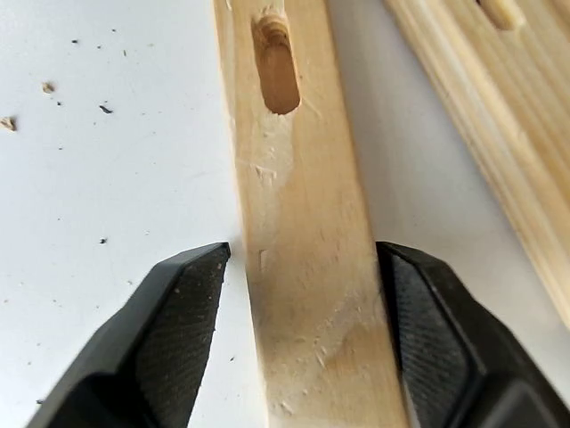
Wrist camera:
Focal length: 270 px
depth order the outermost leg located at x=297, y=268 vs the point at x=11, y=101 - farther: the point at x=11, y=101
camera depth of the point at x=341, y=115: 8.6 centimetres
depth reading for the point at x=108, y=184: 10.7 centimetres
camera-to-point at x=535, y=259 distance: 9.5 centimetres
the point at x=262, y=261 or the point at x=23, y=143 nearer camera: the point at x=262, y=261
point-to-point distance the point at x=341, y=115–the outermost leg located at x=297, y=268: 5.0 centimetres
